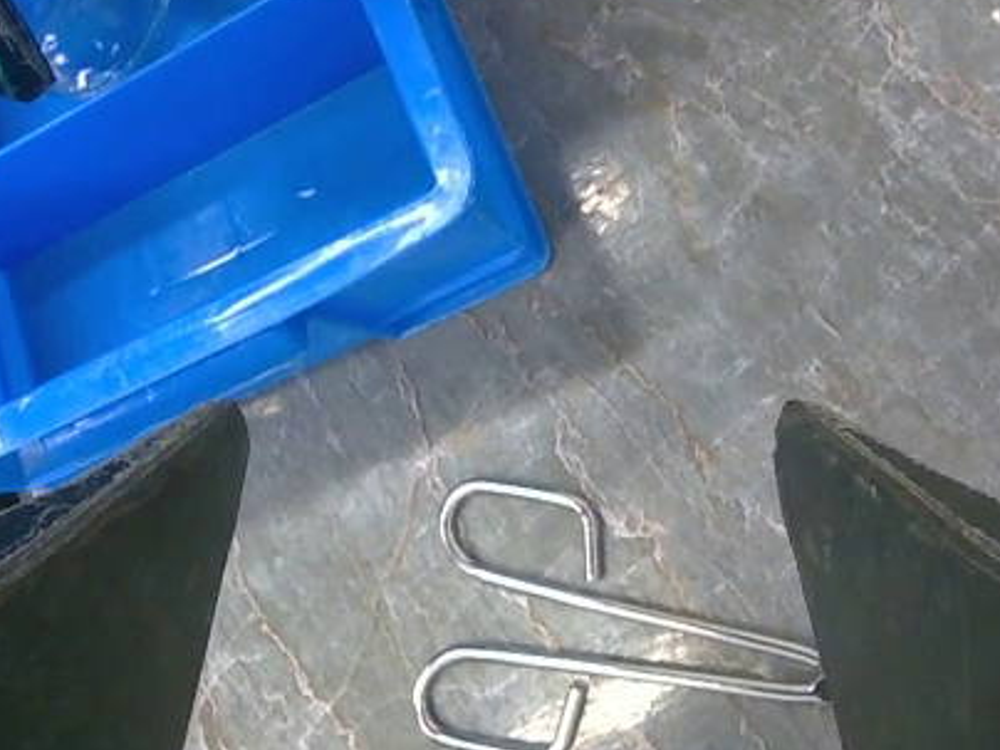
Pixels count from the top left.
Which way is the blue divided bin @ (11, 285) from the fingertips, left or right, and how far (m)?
0.181 m left
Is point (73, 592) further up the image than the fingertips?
no
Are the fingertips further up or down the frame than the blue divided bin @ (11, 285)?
down
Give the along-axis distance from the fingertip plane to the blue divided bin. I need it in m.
0.150 m
